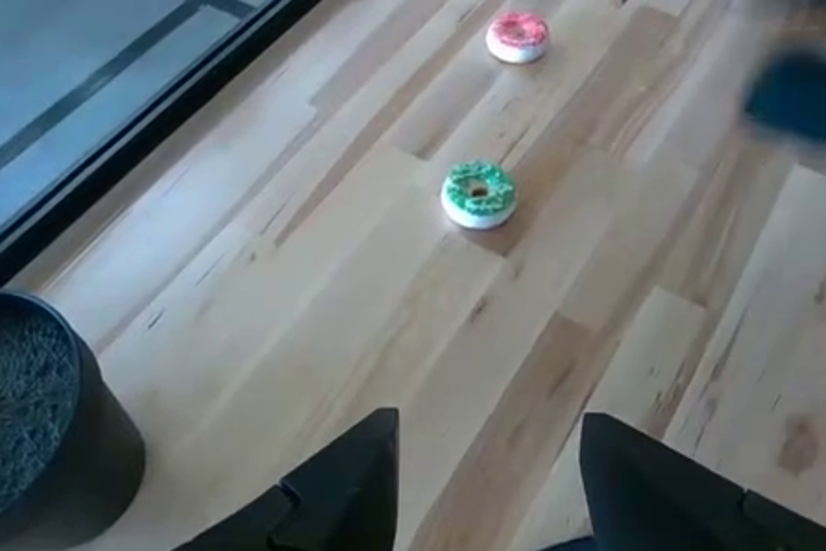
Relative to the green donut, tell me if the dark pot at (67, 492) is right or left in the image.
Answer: Left.
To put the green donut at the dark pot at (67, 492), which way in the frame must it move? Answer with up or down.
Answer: Down.
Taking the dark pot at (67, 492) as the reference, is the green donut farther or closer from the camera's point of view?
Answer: Farther.
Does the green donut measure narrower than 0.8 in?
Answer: No.
